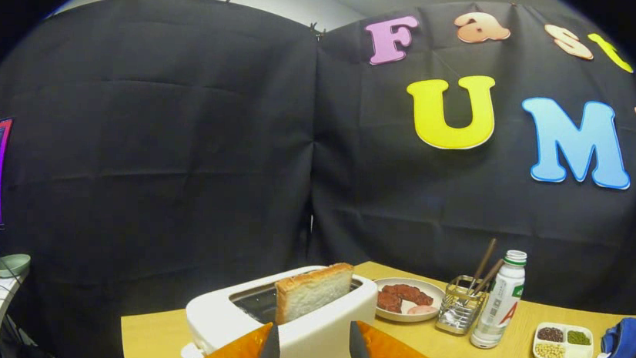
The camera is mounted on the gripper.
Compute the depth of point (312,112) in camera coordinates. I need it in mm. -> 1131 millimeters
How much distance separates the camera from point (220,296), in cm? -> 20.9 centimeters
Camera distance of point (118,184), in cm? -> 60.4 centimeters
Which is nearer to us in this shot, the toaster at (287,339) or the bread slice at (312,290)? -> the toaster
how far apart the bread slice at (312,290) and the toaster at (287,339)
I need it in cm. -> 6.3 centimeters
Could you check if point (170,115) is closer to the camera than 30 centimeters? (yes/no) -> no
